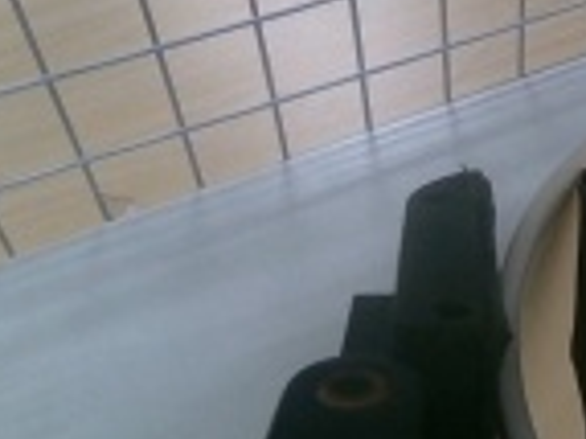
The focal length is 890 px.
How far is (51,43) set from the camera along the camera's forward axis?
33.8 centimetres

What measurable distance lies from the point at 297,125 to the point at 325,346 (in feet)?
0.303

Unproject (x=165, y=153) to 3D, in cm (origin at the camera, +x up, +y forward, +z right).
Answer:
(2.0, 28.0, -3.7)

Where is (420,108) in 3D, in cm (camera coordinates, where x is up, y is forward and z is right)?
(3.4, 27.1, 4.0)

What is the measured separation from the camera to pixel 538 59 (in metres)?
0.283

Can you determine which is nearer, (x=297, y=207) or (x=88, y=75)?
(x=297, y=207)

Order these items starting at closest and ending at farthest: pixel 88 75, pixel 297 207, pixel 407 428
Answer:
pixel 407 428
pixel 297 207
pixel 88 75

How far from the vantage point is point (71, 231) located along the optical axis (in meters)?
0.265

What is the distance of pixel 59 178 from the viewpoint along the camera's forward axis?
0.283 meters

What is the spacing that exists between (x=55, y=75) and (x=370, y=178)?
82mm

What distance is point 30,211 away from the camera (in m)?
0.275

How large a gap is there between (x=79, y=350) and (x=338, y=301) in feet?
0.197

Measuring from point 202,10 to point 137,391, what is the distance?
0.175 meters

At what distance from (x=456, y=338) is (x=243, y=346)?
13.6 centimetres

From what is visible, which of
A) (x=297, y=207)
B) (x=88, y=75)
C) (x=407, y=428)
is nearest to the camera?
(x=407, y=428)

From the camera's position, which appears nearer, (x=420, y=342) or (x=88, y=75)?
(x=420, y=342)

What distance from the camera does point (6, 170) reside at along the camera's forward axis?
0.291m

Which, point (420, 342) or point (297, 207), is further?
point (297, 207)

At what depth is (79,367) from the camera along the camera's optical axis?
0.214 m

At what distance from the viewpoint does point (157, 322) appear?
0.219m

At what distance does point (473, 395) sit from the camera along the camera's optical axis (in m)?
0.076

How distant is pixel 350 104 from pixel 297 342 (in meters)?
0.098

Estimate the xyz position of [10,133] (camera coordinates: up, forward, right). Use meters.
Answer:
(0.028, 0.304, -0.088)
